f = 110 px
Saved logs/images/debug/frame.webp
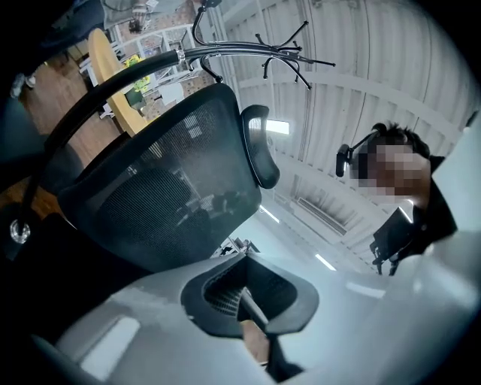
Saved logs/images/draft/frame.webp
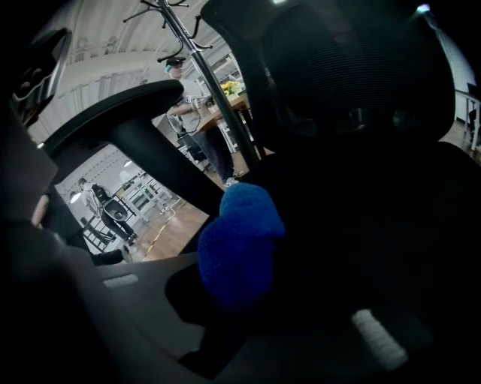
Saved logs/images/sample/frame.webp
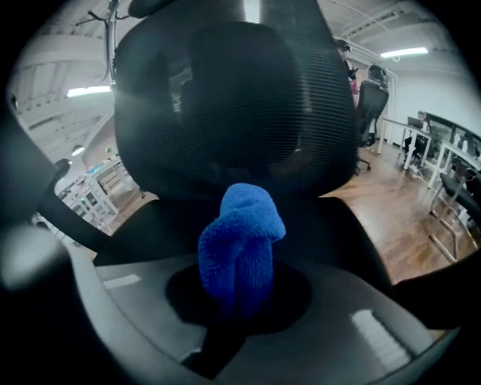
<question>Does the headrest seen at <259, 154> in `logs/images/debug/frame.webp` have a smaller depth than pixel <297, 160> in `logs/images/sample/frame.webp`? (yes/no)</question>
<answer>no</answer>
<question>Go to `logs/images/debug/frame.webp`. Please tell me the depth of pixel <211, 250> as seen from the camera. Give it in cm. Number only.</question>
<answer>39.5</answer>
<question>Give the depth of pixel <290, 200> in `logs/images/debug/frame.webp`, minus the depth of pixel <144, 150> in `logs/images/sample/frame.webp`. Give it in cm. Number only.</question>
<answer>251.8</answer>
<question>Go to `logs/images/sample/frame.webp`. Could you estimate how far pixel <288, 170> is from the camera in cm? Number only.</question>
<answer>16.7</answer>
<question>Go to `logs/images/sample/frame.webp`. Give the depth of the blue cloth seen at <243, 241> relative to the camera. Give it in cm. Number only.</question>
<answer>6.4</answer>
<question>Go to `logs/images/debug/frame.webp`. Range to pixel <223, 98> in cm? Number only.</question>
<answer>24.7</answer>
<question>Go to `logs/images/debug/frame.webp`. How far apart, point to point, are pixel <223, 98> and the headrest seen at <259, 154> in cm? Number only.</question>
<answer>23.4</answer>
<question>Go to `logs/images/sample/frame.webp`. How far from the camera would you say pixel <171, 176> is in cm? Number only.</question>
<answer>21.5</answer>
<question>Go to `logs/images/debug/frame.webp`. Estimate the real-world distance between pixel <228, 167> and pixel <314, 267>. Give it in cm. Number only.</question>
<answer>396.7</answer>
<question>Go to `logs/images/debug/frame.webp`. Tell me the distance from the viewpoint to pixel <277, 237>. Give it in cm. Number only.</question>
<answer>384.8</answer>
